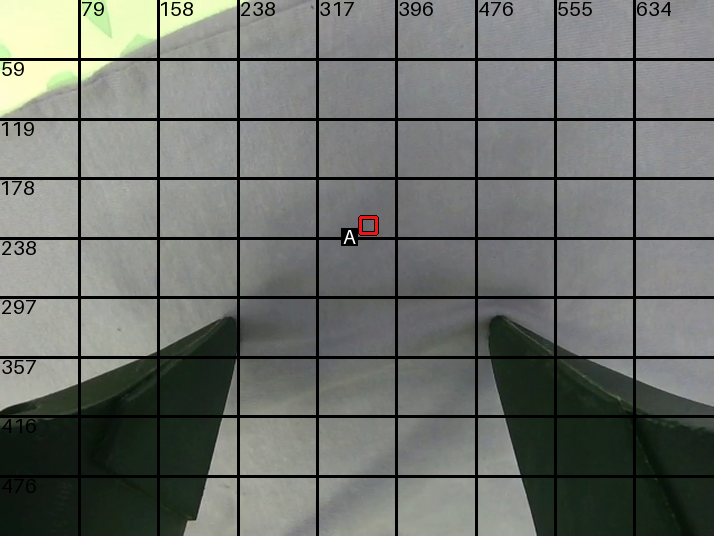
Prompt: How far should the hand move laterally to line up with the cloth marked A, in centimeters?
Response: 0.2 centimeters to the right

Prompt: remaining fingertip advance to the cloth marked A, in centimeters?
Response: about 2.1 centimeters

